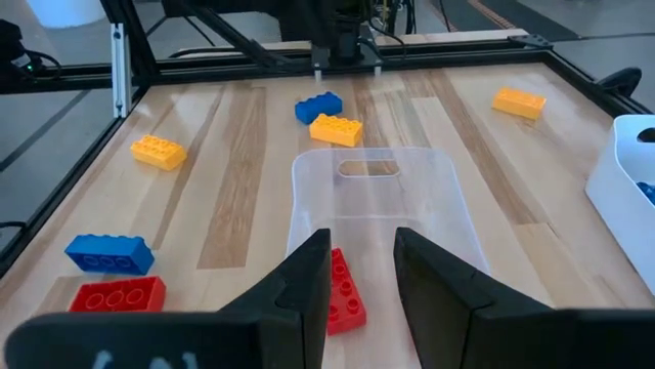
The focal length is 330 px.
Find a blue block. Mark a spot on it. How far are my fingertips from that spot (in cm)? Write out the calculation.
Where the fingertips would meet: at (364, 240), depth ≈ 10.9 cm
Blue block: at (318, 108), depth ≈ 48.6 cm
Ahead = object depth - fingertip depth = 48.6 - 10.9 = 37.7 cm
Right of the fingertips ≈ -3.1 cm
Down from the fingertips ≈ -13.0 cm
Straight-line distance = sqrt(ahead^2 + right^2 + down^2) = sqrt(37.7^2 + (-3.1)^2 + (-13.0)^2) = 40.0 cm
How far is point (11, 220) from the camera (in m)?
0.353
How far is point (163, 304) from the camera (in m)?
0.284
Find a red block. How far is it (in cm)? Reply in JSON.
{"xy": [341, 290], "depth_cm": 26.3}
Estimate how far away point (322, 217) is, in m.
0.351
